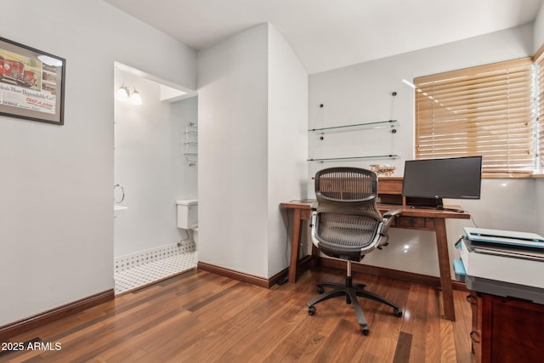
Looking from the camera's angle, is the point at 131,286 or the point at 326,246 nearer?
the point at 326,246

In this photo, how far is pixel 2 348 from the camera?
5.12 feet

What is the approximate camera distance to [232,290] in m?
2.42

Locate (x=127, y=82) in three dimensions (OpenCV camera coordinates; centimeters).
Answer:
(-190, -131, 333)

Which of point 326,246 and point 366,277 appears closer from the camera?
point 326,246

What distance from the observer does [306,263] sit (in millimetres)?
3105

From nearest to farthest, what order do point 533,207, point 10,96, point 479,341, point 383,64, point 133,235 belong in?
1. point 479,341
2. point 10,96
3. point 533,207
4. point 383,64
5. point 133,235

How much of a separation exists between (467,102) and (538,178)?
0.88 meters

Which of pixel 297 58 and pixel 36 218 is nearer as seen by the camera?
pixel 36 218

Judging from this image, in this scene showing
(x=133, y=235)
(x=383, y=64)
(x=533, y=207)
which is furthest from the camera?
(x=133, y=235)

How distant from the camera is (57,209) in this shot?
1.89 metres

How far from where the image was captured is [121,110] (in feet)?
10.6

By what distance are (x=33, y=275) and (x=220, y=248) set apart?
1.52 m

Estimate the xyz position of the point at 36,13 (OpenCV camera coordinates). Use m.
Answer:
(-1.68, -1.20, 1.80)

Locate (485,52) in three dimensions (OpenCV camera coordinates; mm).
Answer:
(2007, -1213, 2367)

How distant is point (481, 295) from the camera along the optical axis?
1.16m

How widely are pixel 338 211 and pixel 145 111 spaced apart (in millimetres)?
2987

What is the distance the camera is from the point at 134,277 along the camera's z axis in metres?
2.83

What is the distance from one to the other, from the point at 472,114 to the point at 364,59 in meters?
1.23

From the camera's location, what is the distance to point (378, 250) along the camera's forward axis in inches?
111

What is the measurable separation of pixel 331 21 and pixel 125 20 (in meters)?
1.92

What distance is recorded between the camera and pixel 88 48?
2.06 m

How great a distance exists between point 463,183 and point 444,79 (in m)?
1.16
